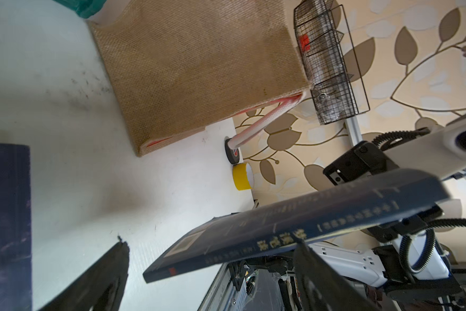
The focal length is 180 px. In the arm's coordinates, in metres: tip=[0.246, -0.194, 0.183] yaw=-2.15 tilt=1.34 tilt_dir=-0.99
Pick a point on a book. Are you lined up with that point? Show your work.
Book: at (289, 226)
Going straight down, the gripper lands at: (52, 267)
Offset right in the image ~ 0.015 m
Offset up in the image ~ 0.010 m
Image right, in the arm's axes = (cos(yaw), sin(yaw)) = (cos(-2.15), sin(-2.15)) = (-0.547, -0.837)
Image up, in the arm's axes = (-sin(yaw), cos(yaw)) = (0.837, -0.547)
Move = offset right * image right + offset up * image up = 0.015 * (-0.547, -0.837) + 0.010 * (0.837, -0.547) = (0.000, -0.018) m
Goal = tip + move = (0.246, -0.194) + (0.000, -0.018) = (0.246, -0.212) m
Length of the move = sqrt(0.000**2 + (-0.018)**2) = 0.018 m
Lined up (within 0.02 m)? 0.018 < 0.02, so yes
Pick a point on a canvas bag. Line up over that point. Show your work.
Canvas bag: at (200, 74)
Going straight down, the gripper lands at: (52, 267)
Offset right in the image ~ 0.020 m
Offset up in the image ~ 0.205 m
Image right, in the arm's axes = (cos(yaw), sin(yaw)) = (cos(-2.15), sin(-2.15)) = (-0.547, -0.837)
Image up, in the arm's axes = (-sin(yaw), cos(yaw)) = (0.837, -0.547)
Move = offset right * image right + offset up * image up = 0.020 * (-0.547, -0.837) + 0.205 * (0.837, -0.547) = (0.161, -0.129) m
Goal = tip + move = (0.246, -0.194) + (0.161, -0.129) = (0.407, -0.323) m
Length of the move = sqrt(0.161**2 + (-0.129)**2) = 0.206 m
Lined up before the move (within 0.02 m)? 0.206 >= 0.02, so no
